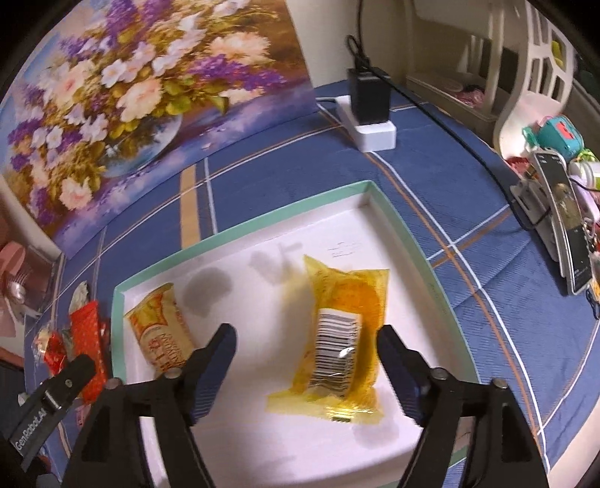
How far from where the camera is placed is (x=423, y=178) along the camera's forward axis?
0.218 m

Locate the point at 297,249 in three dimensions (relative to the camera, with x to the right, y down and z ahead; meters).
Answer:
(-0.005, -0.013, 0.205)

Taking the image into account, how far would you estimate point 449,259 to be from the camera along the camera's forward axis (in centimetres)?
17.5

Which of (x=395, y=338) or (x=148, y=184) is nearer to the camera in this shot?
(x=395, y=338)

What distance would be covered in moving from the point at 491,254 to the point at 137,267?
0.405 m

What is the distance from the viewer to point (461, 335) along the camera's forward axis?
0.396 ft

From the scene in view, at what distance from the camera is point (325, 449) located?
0.129 metres

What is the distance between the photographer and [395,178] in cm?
22.5

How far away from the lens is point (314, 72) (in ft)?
1.106

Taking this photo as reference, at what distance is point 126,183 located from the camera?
28.2cm

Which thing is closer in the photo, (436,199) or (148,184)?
(436,199)

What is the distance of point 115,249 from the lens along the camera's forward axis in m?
0.273

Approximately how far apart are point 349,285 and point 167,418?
0.120 metres

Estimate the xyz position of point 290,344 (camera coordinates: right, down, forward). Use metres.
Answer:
(-0.010, 0.063, 0.171)

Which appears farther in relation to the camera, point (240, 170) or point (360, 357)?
point (240, 170)

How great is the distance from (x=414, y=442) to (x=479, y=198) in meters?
0.247

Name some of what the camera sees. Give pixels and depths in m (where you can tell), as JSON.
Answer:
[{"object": "cream-and-orange snack packet", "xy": [160, 334], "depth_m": 0.154}, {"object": "clear yellow cake packet", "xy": [343, 334]}, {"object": "white tray", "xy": [232, 232], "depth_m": 0.197}]

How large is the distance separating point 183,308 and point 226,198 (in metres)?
0.137
